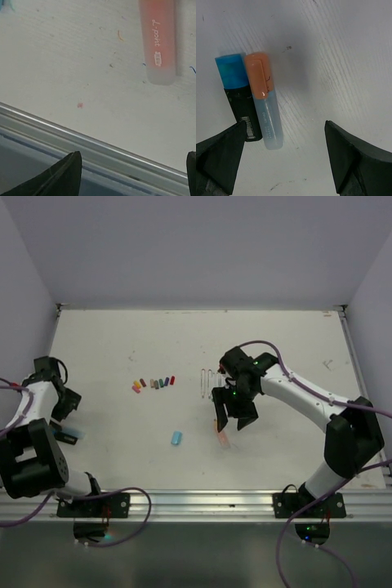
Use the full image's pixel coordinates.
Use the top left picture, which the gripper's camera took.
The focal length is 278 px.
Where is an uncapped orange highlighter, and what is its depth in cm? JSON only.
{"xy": [158, 26], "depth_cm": 19.3}
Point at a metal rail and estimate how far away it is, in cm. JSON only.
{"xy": [45, 125], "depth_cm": 33.4}
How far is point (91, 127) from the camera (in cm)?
31.5
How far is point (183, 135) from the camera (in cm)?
27.8
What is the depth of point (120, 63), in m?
0.241
